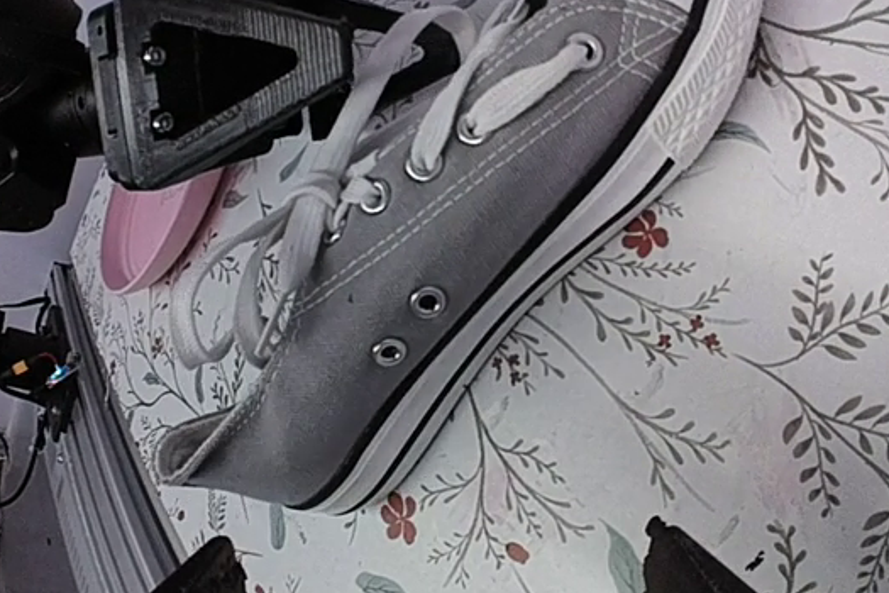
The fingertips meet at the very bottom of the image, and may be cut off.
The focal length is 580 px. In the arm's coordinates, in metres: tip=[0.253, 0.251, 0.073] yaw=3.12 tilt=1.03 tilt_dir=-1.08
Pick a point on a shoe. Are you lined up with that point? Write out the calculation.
Shoe: pixel (425, 227)
Going straight down, the gripper lands at: (602, 538)
Offset right in the picture ≈ -0.015 m
Offset up in the picture ≈ 0.077 m
Picture right, in the arm's axes = (cos(yaw), sin(yaw)) = (cos(3.12), sin(3.12)) = (-1.000, 0.022)
Picture up, in the arm's axes = (-sin(yaw), cos(yaw)) = (-0.022, -1.000)
Move = offset right × picture right + offset up × picture up = -0.015 × (-1.000, 0.022) + 0.077 × (-0.022, -1.000) = (0.013, -0.077) m
New position = tip + move = (0.253, 0.251) + (0.013, -0.077) = (0.266, 0.174) m
Distance to move = √(0.013² + (-0.077)²) = 0.078 m
Lined up (within 0.02 m)? 0.078 ≥ 0.02, so no
